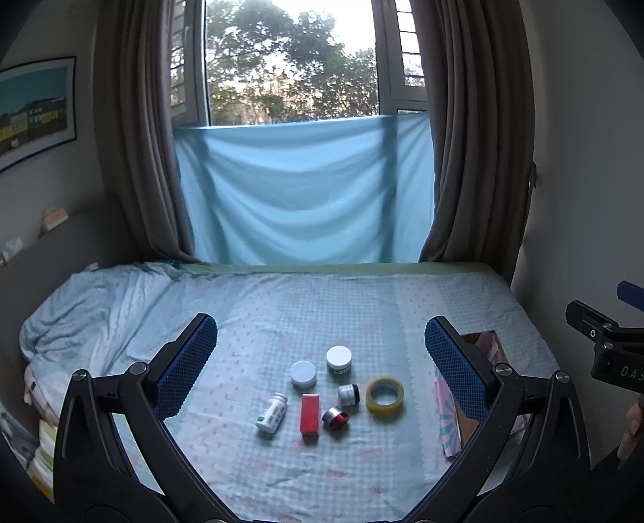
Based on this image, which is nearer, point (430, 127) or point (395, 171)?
point (430, 127)

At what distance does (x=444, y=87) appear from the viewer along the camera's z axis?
71.2cm

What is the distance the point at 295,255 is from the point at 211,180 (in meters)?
0.59

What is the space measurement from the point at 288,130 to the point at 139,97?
2.409 ft

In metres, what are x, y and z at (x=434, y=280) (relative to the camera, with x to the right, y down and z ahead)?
(0.438, 0.131, 0.899)

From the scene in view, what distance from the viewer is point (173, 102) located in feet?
3.14

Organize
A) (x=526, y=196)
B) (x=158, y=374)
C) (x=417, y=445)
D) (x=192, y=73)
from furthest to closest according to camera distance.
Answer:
(x=192, y=73)
(x=526, y=196)
(x=417, y=445)
(x=158, y=374)

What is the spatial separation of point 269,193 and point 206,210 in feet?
1.25

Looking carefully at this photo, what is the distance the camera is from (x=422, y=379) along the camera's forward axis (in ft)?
1.83

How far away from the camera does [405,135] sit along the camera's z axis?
978 mm

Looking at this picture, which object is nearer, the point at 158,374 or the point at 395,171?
the point at 158,374

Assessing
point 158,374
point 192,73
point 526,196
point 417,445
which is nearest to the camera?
point 158,374

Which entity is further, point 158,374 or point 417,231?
point 417,231

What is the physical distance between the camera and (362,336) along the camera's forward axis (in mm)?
719

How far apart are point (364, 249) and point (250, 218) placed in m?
0.60

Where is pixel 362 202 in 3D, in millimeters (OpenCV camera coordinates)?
(190, -210, 1147)

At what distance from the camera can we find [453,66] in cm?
62.3

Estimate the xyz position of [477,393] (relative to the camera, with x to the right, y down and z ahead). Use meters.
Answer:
(0.055, 0.052, 0.064)

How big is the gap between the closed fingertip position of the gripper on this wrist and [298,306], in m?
0.75

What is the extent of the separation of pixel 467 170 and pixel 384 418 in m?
0.87

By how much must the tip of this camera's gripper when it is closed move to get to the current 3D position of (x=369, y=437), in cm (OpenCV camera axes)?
(10.9, 40.4, 30.6)

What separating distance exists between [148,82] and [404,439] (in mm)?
1535

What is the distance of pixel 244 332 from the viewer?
758mm

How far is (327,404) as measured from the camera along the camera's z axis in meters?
0.53

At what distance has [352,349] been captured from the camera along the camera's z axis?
2.234 ft

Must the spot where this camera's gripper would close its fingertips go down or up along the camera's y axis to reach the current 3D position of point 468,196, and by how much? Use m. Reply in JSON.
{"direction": "up", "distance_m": 0.235}

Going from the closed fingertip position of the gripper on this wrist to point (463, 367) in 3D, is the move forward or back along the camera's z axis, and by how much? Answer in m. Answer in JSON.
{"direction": "back", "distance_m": 0.054}
